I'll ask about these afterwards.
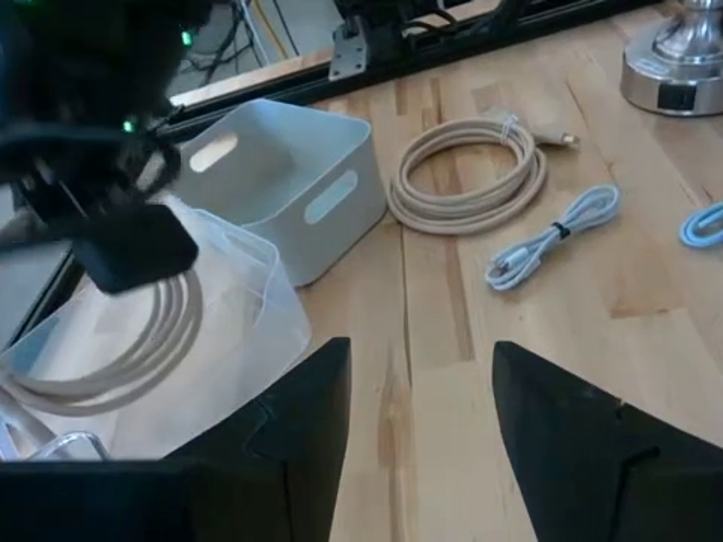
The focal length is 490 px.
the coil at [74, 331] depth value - 18.5 in
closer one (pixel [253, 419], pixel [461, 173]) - Pixel [253, 419]
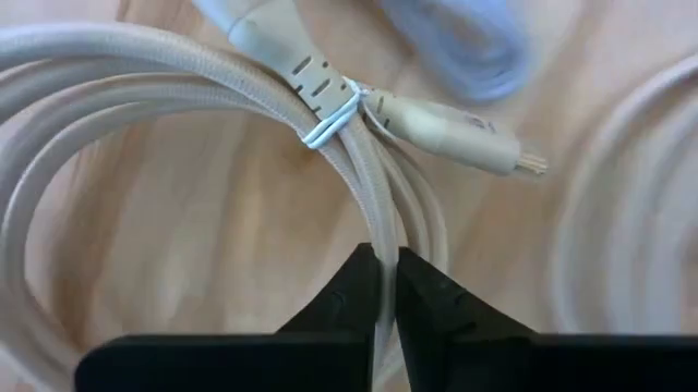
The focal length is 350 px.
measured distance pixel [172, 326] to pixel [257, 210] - 2.3 in
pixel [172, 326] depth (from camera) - 5.4 in
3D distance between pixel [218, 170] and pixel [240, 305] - 2.2 in
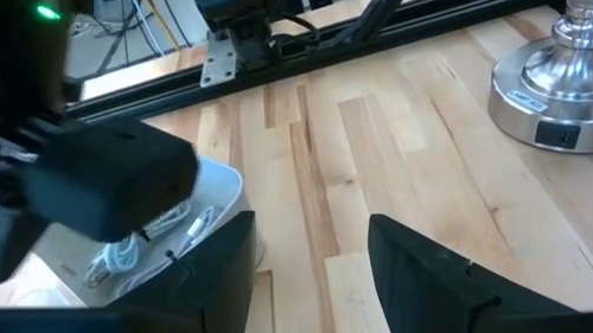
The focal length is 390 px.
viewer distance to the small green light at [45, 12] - 5.5 in
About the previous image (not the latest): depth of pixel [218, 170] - 4.9 in
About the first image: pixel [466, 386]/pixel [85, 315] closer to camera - Pixel [466, 386]
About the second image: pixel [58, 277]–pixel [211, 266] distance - 2.1 in
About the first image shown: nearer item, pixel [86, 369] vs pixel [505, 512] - Pixel [505, 512]
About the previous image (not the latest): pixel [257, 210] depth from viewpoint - 5.1 in
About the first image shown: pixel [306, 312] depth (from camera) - 15.4 in
